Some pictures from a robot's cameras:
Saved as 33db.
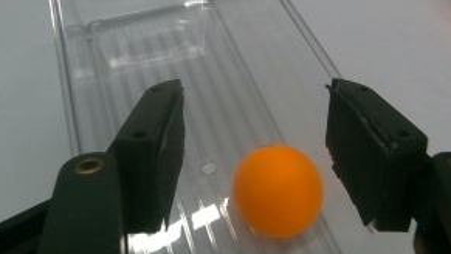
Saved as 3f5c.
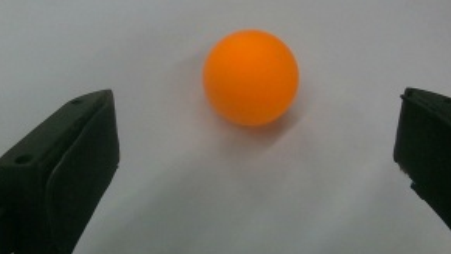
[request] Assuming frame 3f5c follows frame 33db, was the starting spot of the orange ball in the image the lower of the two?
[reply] Yes
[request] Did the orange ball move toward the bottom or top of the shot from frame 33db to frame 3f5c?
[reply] Top
